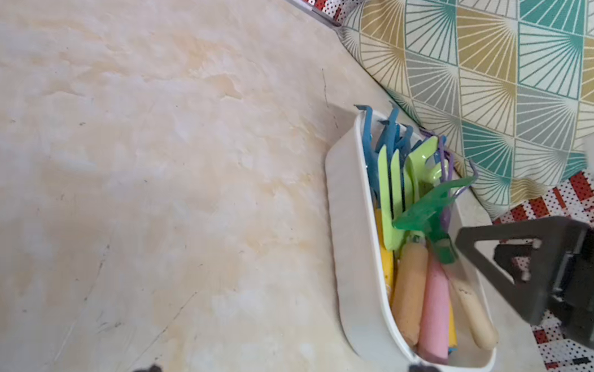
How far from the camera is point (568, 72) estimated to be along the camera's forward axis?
0.477 metres

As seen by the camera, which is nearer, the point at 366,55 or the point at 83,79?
the point at 83,79

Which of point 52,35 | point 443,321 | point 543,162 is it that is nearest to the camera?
point 52,35

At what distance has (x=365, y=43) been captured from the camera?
0.576 m

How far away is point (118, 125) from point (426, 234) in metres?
0.286

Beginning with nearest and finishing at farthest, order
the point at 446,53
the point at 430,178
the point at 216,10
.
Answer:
the point at 430,178 → the point at 216,10 → the point at 446,53

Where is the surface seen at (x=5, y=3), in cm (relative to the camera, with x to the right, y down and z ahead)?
(-21.6, -12.7, 26.9)

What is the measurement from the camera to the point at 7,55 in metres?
0.255

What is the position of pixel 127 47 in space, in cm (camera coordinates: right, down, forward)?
(-14.9, -11.4, 32.5)

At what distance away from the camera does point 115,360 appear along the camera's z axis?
8.88 inches

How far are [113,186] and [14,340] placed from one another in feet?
0.340

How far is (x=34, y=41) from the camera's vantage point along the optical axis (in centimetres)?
27.2

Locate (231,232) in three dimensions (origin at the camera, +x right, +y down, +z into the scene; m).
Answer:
(-0.055, 0.035, 0.316)

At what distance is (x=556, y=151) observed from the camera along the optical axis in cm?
54.2

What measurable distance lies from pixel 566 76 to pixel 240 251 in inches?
17.76

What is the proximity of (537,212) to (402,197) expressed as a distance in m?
0.453

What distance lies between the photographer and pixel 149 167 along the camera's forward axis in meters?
0.291

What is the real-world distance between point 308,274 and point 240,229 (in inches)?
2.97

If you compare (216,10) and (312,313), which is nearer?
(312,313)

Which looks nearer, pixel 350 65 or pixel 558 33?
pixel 558 33

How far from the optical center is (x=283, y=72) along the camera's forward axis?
45.9cm

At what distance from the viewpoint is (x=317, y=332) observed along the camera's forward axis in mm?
331

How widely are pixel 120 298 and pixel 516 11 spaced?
1.677 ft
